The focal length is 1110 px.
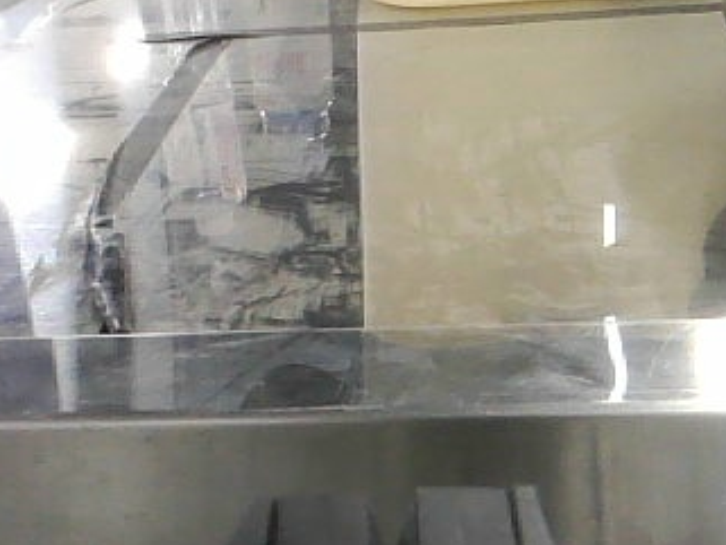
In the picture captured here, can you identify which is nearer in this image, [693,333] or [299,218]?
[693,333]

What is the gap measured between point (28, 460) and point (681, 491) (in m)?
0.138

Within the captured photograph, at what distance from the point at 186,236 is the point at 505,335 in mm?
135

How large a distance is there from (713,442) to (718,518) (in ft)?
0.060

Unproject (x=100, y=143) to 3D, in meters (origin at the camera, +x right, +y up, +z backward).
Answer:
(-0.103, 0.050, -0.441)

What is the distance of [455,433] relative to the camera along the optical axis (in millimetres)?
228

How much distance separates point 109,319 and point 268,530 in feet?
0.693

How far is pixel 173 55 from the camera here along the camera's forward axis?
554mm

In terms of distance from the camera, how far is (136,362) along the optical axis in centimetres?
25.5

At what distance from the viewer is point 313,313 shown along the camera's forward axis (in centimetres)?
30.6

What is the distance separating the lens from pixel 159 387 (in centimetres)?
24.4

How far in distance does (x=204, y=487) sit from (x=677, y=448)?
9.9 cm

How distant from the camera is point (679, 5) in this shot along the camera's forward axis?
0.572 meters

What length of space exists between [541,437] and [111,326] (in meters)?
0.131

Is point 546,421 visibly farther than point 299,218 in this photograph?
No

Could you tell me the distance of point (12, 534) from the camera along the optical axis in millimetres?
244

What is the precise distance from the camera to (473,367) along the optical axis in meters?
0.245

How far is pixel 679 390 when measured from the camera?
0.232 meters

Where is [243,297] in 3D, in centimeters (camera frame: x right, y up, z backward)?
(-3.4, -0.7, -31.6)

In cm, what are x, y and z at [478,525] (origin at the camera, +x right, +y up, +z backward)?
(1.1, -2.3, -10.1)
